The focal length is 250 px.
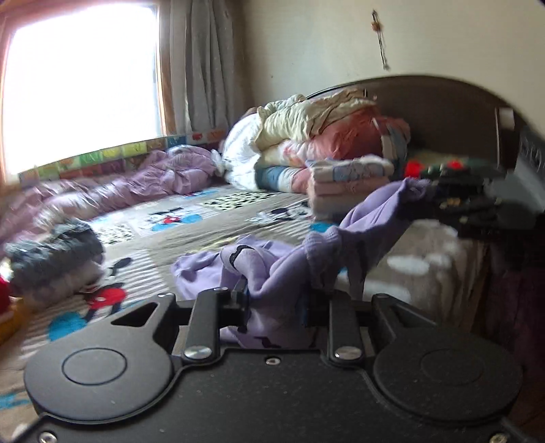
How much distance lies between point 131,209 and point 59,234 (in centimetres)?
85.7

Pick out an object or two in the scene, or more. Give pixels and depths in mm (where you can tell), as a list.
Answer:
- purple quilt (136, 184): 1414 mm
- grey-blue garment (51, 252)
- lilac garment (361, 222)
- headboard (443, 112): 930 mm

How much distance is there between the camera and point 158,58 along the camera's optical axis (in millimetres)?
1577

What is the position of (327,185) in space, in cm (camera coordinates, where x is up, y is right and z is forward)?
(8.8, 13.6, 63.5)

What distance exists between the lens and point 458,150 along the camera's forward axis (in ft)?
2.973

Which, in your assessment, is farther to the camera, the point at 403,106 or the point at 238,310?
the point at 403,106

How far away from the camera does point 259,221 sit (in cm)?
73.3

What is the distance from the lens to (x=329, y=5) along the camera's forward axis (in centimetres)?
123.8

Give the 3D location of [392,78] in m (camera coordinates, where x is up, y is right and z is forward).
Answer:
(0.757, 0.637, 1.105)

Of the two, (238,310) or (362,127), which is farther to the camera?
(362,127)

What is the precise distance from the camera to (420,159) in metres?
0.878

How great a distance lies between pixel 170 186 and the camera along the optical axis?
1481 mm

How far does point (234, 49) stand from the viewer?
6.127 feet

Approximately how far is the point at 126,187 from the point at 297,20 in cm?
168.9

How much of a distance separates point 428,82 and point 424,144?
326 millimetres

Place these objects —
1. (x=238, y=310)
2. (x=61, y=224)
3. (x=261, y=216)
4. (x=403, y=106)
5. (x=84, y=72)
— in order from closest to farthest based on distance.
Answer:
1. (x=238, y=310)
2. (x=61, y=224)
3. (x=261, y=216)
4. (x=403, y=106)
5. (x=84, y=72)

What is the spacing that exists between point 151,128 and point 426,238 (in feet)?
6.450

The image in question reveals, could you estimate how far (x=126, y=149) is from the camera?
5.108 ft
